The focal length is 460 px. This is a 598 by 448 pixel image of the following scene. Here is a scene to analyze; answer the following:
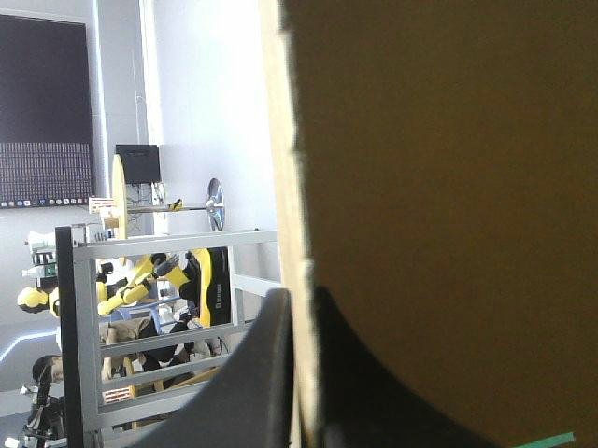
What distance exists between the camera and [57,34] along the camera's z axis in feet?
11.42

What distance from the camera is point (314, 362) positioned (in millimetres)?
83

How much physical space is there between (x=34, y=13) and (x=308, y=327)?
13.422 feet

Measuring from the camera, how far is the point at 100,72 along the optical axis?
11.689ft

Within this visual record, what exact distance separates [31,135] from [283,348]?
3.87m

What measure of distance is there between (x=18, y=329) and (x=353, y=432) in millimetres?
3953

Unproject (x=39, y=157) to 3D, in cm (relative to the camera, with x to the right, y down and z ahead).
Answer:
(-187.5, -32.3, 342.6)

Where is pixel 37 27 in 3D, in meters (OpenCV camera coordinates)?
(-1.890, -1.279, 3.431)

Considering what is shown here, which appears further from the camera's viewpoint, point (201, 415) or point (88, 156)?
point (88, 156)

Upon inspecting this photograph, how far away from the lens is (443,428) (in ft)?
0.20

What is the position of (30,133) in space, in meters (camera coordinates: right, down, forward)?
(-1.932, -0.498, 3.407)

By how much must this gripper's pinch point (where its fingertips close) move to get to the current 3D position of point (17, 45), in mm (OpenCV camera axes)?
(-2012, -1162, 3258)

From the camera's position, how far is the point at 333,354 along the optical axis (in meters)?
0.08

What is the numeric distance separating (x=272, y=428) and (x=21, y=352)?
12.986ft

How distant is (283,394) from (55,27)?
13.338 ft

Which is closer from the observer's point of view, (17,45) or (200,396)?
(200,396)

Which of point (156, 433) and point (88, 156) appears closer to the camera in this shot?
point (156, 433)

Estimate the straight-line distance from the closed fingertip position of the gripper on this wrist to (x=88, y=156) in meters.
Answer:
3.80

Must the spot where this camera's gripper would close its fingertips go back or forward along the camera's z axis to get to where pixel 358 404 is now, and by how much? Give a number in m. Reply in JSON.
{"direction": "back", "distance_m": 0.052}

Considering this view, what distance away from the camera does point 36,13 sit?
3431mm

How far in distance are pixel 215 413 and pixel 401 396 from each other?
0.091 feet

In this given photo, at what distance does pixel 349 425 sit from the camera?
0.06 m

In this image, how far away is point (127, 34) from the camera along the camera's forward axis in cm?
364.1

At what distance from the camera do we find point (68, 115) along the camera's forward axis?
350.7cm
